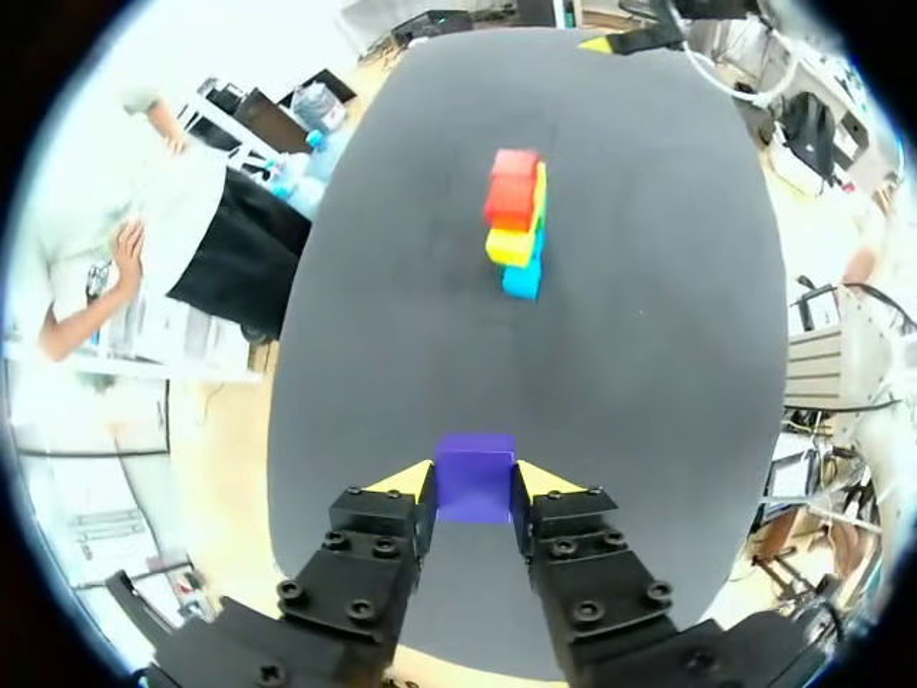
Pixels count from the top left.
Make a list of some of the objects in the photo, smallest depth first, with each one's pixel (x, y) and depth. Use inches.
yellow block: [538, 482]; 3.4 in
yellow block: [410, 480]; 3.6 in
red block: [509, 205]; 7.5 in
red block: [507, 162]; 7.6 in
yellow block: [509, 248]; 8.6 in
blue block: [519, 283]; 10.8 in
large clear water bottle: [327, 149]; 36.3 in

